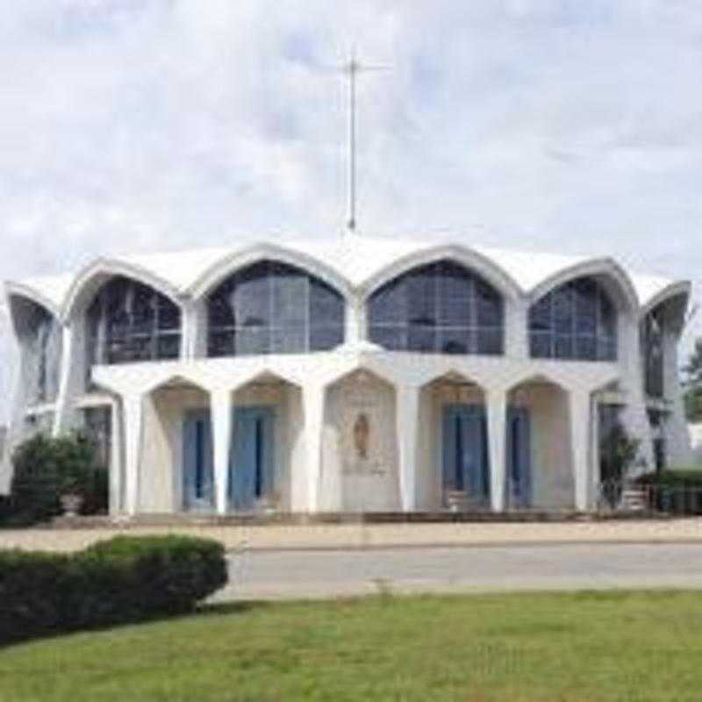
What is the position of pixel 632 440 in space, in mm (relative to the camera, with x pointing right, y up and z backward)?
(8057, -2577, -56562)

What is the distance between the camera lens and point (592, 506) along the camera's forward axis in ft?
171

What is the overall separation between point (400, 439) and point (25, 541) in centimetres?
1262

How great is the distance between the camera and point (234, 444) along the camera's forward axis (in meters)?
51.7

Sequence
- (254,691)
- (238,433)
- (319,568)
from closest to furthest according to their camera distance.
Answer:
1. (254,691)
2. (319,568)
3. (238,433)

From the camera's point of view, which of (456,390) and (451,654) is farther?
(456,390)

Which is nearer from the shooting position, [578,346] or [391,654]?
[391,654]

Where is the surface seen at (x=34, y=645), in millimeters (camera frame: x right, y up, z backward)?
(-2460, -2289, -15352)

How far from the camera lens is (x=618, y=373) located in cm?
5503

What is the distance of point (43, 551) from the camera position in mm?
16797

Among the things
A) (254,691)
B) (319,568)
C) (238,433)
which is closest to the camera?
(254,691)

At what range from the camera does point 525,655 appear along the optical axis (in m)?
13.2

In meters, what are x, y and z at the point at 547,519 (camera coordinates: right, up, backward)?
(4.78, -4.09, -48.09)

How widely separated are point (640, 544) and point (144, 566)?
16757 mm

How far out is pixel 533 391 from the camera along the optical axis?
53.7 m

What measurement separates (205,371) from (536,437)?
9.51m

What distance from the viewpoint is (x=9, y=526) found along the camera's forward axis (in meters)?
50.2

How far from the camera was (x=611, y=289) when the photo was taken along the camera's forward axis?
5781cm

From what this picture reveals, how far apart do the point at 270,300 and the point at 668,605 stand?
123ft

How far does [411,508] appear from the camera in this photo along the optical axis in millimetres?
49000

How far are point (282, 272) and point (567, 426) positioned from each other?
8887mm

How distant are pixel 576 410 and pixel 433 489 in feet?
14.0

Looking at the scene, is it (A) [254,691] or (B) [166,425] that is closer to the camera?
(A) [254,691]
